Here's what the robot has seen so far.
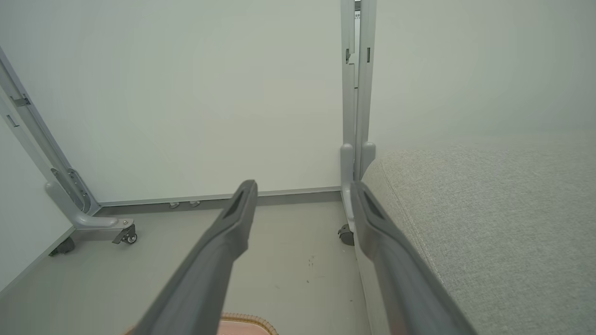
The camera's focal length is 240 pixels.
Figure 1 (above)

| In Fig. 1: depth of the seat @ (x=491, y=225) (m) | 0.254 |
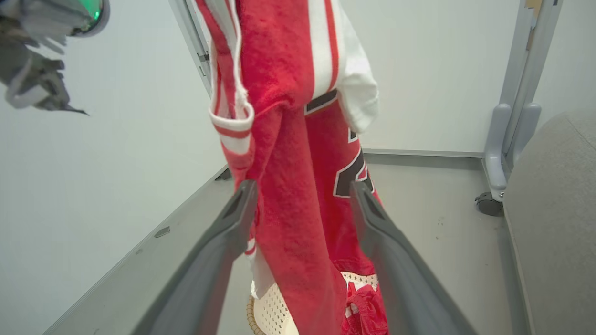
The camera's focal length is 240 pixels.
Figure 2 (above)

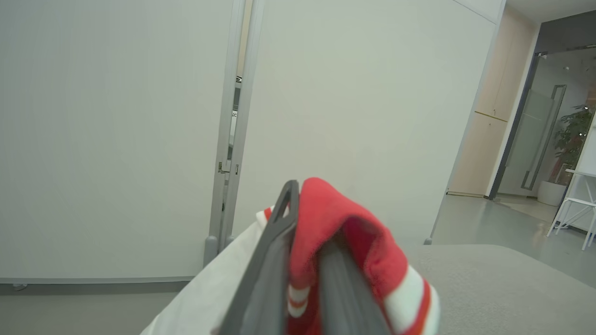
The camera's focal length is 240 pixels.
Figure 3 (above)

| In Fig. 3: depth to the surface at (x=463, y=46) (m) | 0.943 |
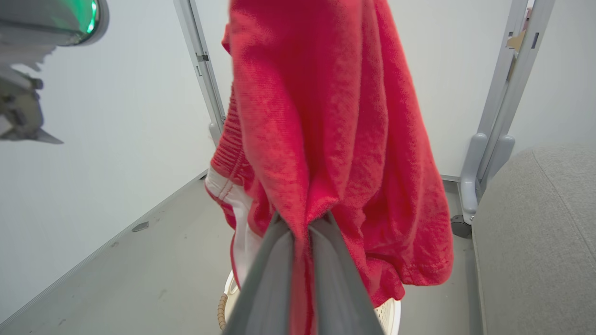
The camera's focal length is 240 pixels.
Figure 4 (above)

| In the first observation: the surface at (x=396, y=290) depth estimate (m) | 0.064 |
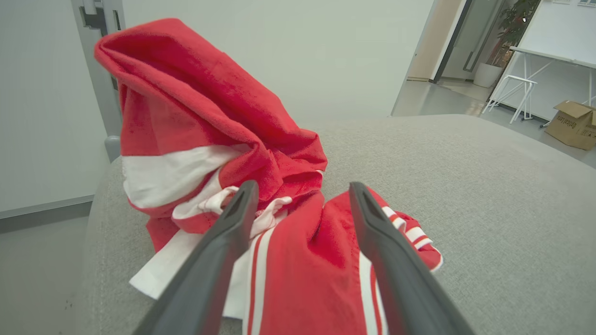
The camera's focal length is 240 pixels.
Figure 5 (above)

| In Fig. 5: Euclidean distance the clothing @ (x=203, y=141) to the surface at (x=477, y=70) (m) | 5.098 |
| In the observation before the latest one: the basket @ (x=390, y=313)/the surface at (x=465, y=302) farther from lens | surface at (x=465, y=302) |
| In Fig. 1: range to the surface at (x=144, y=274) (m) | 0.671 |
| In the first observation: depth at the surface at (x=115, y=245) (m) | 0.788 |
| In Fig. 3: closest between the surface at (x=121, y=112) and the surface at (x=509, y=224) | surface at (x=121, y=112) |
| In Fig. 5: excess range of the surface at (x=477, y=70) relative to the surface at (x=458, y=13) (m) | 0.869 |
